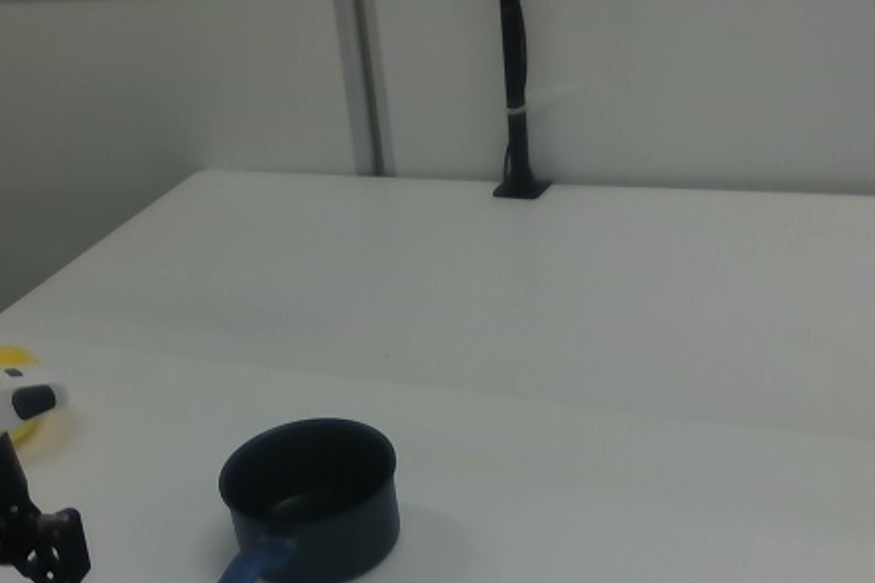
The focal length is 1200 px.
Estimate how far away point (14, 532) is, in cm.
91.5
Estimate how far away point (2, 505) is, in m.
0.894
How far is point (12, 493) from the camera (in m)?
0.901
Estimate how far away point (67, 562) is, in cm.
91.6
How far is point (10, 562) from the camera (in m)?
0.922
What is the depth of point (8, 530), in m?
0.915
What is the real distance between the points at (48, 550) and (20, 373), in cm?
14.6
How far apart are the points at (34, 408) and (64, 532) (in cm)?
9.6
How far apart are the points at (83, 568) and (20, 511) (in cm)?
7.1
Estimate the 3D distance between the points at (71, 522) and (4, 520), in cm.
5.0
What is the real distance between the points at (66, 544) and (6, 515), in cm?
5.0
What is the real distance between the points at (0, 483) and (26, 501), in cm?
3.1
